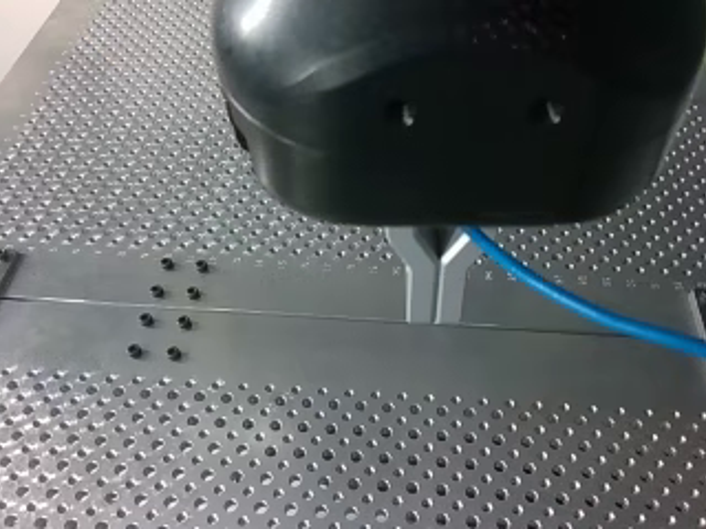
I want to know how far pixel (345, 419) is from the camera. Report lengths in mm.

The depth is 485 mm.

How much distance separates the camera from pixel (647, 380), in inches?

Around 19.7 in.

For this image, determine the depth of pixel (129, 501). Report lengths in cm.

Close to 44.9 cm.

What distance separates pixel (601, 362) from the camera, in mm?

It's about 511 mm away.

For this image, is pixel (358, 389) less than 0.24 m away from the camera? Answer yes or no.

no

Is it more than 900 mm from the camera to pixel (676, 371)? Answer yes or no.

no

